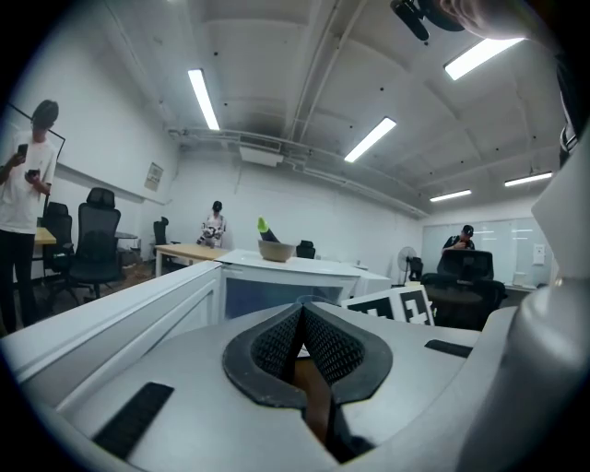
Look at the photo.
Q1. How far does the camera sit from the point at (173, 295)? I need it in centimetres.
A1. 11.7 cm

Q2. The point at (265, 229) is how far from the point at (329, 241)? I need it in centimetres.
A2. 363.1 cm

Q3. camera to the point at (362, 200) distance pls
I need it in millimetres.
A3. 4136 mm

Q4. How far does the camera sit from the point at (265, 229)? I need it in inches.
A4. 12.9 in

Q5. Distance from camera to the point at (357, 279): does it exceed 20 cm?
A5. yes

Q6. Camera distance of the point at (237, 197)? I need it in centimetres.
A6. 329.7 cm

